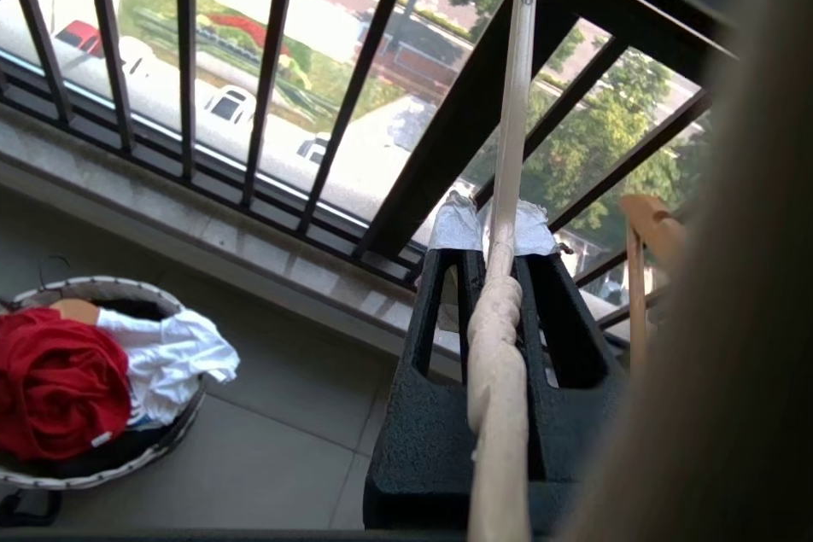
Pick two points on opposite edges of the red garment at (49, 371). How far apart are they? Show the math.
True size ~ 21.8 cm
Opposite edges: (22, 459), (66, 319)
Size in the image = sqrt((66 - 22)**2 + (459 - 319)**2) = 147 px
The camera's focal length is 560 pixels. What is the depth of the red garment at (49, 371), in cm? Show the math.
Depth = focal length * true size / size in the image = 560 * 21.8 / 147 = 83.0 cm
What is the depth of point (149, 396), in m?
0.95
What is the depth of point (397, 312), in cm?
123.0
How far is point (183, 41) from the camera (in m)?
0.84
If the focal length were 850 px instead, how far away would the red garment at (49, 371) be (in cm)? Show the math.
Depth = focal length * true size / size in the image = 850 * 21.8 / 147 = 126.1 cm
